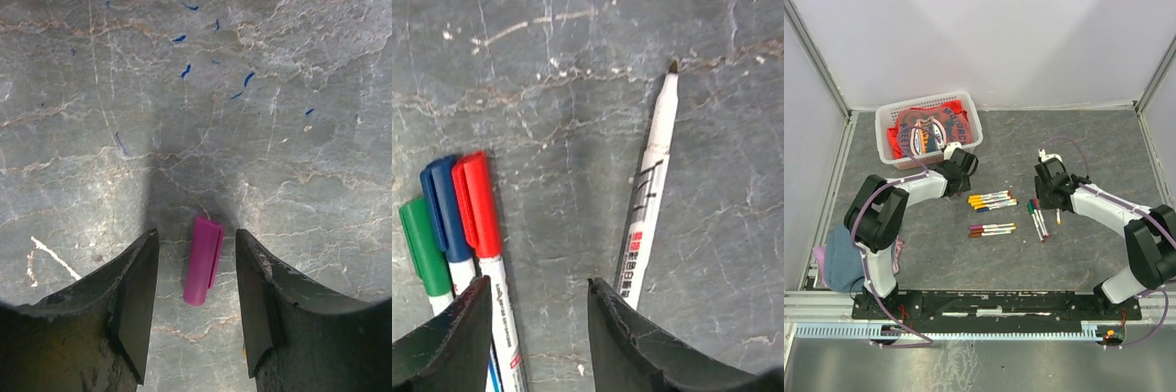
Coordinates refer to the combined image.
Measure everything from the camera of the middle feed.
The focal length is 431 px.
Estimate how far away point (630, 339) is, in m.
0.093
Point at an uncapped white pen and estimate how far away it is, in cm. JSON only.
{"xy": [647, 204], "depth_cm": 17.2}
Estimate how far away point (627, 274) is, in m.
0.181
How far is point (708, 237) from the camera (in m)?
0.187
